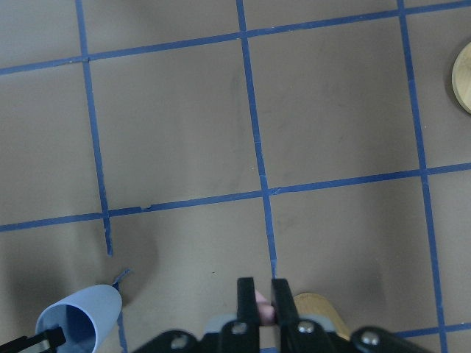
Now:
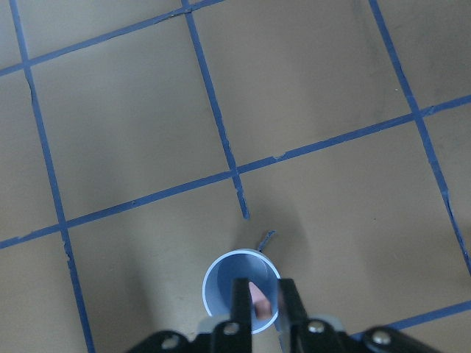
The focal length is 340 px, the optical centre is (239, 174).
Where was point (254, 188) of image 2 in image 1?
[120, 231]
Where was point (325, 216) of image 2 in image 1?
[174, 264]
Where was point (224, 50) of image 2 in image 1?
[113, 104]
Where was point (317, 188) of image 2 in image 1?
[172, 240]
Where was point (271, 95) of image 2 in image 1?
[147, 153]
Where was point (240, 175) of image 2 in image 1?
[110, 218]
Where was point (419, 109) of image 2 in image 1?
[268, 188]
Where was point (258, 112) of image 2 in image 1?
[134, 166]
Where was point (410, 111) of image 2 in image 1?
[260, 188]
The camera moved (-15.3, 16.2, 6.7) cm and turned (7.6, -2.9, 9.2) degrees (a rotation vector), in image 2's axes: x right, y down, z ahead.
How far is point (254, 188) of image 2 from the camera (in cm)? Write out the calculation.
In image 1: (120, 231)
Lens distortion: small
With the camera's turn undone = (120, 231) rotated by (-7.6, 2.9, -9.2) degrees = (150, 295)
Shift in y = 295 - 188 = 107 px
Pixels from centre = 295 - 174 = 121 px
Depth = (focal length × move down - pixels from centre × move ahead) / shift = (340 × 16.2 - 121 × 6.7) / 107 = (5508 - 810.7) / 107 = 4697.3 / 107 = 43.9 cm
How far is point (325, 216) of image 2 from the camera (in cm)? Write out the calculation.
In image 1: (174, 264)
Lens distortion: small
With the camera's turn undone = (174, 264) rotated by (-7.6, 2.9, -9.2) degrees = (208, 322)
Shift in x = 208 - 325 = -117 px
Pixels from centre = 208 - 239 = -31 px
Depth = (focal length × move right - pixels from centre × move ahead) / shift = (340 × (-15.3) - (-31) × 6.7) / (-117) = (-5202 - (-207.7)) / (-117) = -4994.3 / (-117) = 42.7 cm
